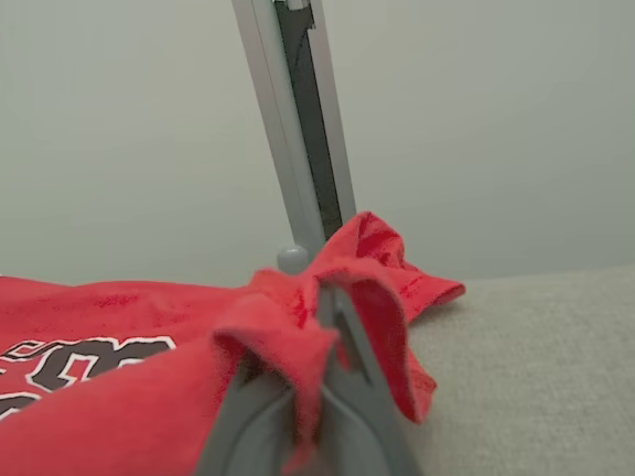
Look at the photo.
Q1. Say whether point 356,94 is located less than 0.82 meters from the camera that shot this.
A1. Yes.

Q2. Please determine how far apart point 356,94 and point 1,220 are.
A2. Close to 461 millimeters.

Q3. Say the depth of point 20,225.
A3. The camera is 662 millimeters from point 20,225.

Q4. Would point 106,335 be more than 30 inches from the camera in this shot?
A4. No.

